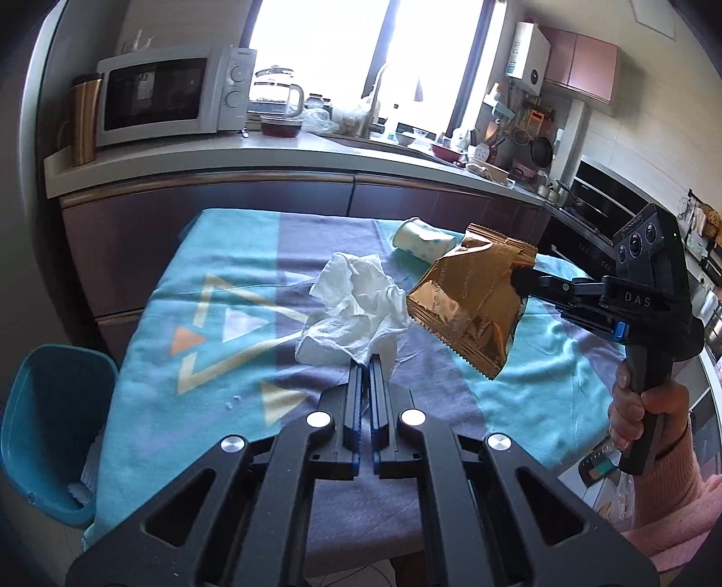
### How much farther away does point x=474, y=142 sit than point x=317, y=524 in centimetres?
137.1 cm

### Find the real distance, not the image one, between point x=537, y=335 and point x=164, y=438. [centimetres]
43.6 cm

### Check whether the distance from the camera to point x=164, y=438 is below 6 cm. (yes/no)
No

### how far past point x=354, y=439 is point x=173, y=165, depth-wise
[centimetres]
33.4 cm

### Which is the more distant of point x=310, y=79 and point x=537, y=335?
Point x=310, y=79

### What is the true 3D distance from point x=354, y=439 to point x=474, y=142 in centimetres?
187.8 cm

